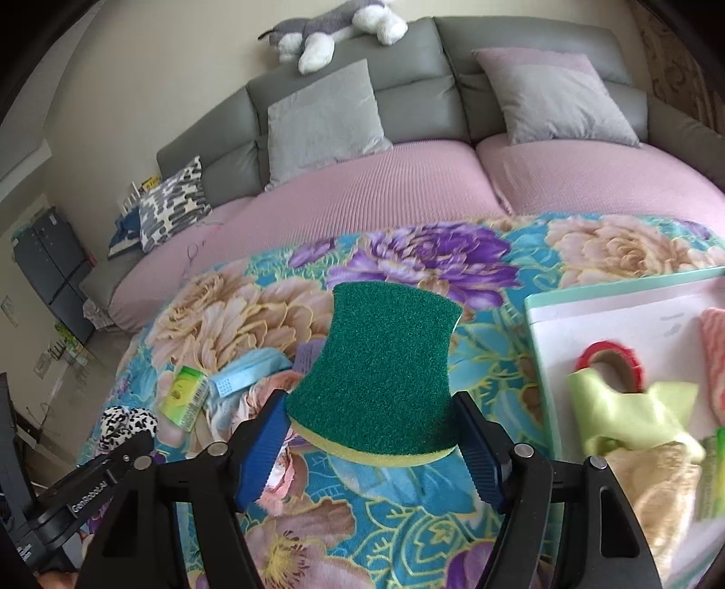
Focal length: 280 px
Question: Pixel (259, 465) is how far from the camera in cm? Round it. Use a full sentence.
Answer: The depth of pixel (259, 465) is 8 cm.

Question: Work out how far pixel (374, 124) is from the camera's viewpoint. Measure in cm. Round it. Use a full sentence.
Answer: Pixel (374, 124) appears at a camera distance of 65 cm.

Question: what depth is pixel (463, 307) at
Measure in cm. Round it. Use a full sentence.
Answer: Along the camera's viewing axis, pixel (463, 307) is 23 cm out.

